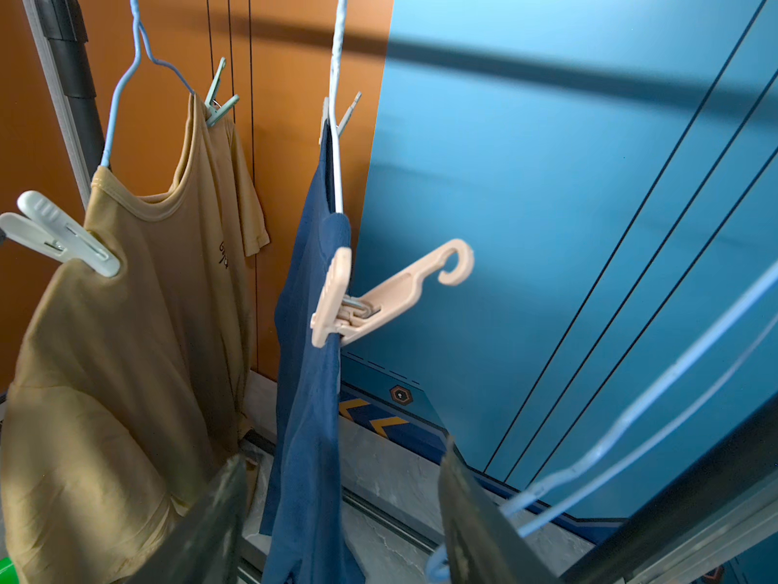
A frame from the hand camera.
> How much do the fingers need to go left or right to get in line with the mustard t-shirt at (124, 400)?
left: 162 millimeters
> Distance from the jaw tips to the mustard t-shirt along the approach axis?
116 millimeters
